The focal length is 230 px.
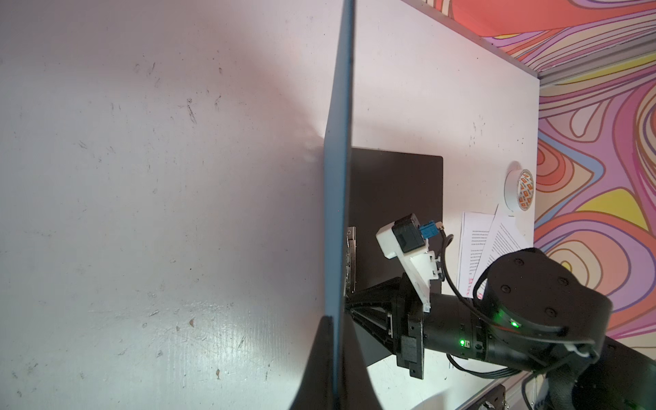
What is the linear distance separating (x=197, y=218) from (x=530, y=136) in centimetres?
76.5

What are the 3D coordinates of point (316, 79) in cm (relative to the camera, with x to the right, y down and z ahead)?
(-1.7, -14.5, 29.2)

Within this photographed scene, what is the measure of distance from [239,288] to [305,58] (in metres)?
0.268

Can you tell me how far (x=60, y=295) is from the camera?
0.187m

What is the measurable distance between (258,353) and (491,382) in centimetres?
58.8

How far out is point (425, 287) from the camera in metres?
0.250

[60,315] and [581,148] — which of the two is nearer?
[60,315]

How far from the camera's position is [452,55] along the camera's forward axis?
1.398ft

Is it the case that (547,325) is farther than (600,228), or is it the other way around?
(600,228)

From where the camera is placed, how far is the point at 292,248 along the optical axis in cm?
28.4

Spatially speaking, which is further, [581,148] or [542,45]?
[581,148]

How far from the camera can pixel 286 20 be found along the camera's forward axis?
0.271m

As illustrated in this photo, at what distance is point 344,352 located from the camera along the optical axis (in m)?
0.072

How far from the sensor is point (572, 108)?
0.606m

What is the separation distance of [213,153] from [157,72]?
81 mm

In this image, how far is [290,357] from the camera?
28.7 cm

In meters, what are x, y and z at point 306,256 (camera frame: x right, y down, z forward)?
(-0.029, 0.065, 0.294)
